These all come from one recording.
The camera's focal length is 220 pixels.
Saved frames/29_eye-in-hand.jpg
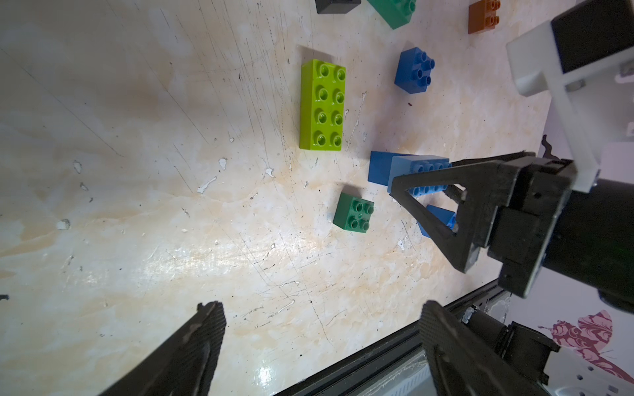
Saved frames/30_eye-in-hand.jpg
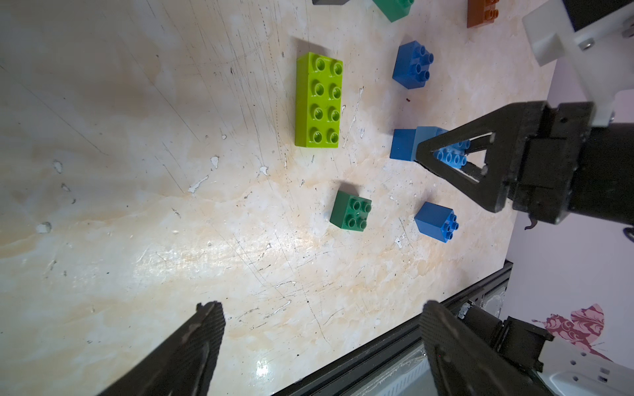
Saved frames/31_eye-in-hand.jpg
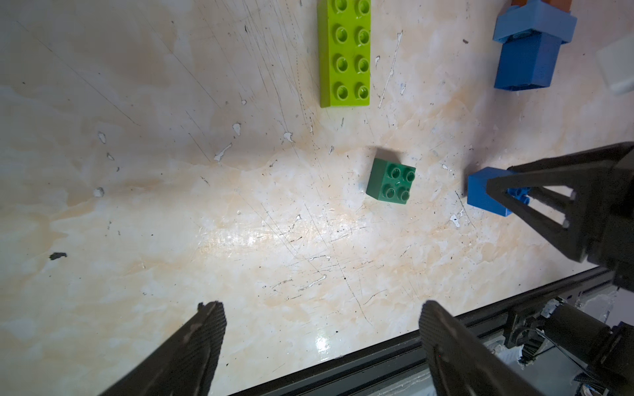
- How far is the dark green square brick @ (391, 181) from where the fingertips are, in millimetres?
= 123
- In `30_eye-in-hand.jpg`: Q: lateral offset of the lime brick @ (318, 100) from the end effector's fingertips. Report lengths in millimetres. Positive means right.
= -1
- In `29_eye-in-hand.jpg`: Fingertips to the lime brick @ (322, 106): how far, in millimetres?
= 137
